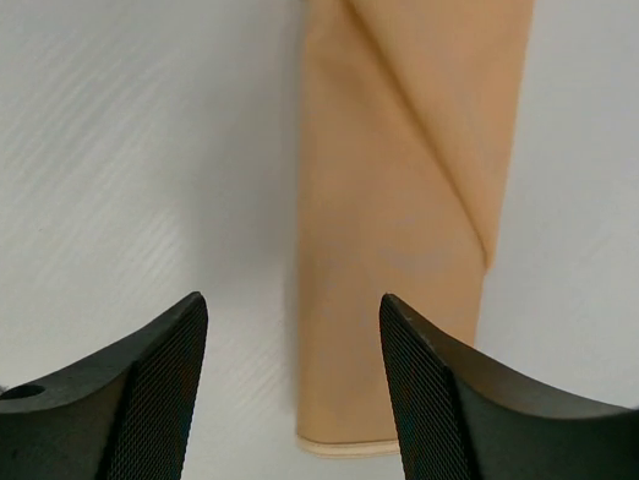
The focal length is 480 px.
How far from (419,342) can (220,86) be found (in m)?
0.148

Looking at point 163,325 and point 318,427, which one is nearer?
point 163,325

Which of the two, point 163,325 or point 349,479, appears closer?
point 163,325

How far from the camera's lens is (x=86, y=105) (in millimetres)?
197

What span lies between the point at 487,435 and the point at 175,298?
0.177 metres

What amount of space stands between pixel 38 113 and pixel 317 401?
17.2cm

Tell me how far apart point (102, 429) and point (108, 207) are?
15.5 centimetres

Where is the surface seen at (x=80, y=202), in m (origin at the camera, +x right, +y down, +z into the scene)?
(-0.104, -0.016, 0.204)

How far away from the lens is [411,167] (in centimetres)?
20.5

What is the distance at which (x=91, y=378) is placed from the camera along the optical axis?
0.080 metres

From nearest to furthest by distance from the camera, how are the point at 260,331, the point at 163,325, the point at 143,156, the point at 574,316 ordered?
the point at 163,325, the point at 143,156, the point at 260,331, the point at 574,316

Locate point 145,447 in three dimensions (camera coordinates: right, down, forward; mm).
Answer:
(-33, 39, 88)

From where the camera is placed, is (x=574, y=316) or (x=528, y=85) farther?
(x=574, y=316)

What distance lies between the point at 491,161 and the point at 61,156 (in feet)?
0.606

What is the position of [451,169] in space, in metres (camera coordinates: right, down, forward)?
(0.056, -0.030, 0.209)

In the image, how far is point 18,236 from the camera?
203 mm

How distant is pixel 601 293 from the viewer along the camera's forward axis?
0.815 ft

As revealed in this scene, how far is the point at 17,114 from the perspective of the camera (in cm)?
19.4

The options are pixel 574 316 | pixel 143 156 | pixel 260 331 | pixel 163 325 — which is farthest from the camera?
pixel 574 316

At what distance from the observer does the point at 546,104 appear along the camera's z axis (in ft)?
0.741

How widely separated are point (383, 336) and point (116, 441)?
8.6 cm

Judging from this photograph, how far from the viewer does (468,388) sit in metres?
0.079

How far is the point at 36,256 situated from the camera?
20.6 cm
